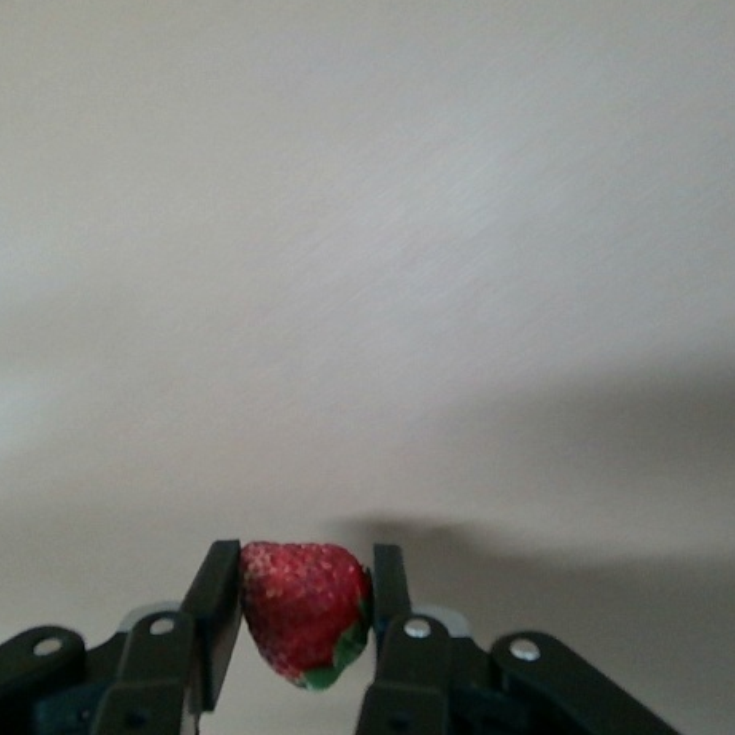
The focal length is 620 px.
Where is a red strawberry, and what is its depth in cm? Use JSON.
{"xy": [305, 590], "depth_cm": 13.6}
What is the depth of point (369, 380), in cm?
19.3
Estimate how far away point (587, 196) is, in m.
0.165
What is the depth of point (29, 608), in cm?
25.8
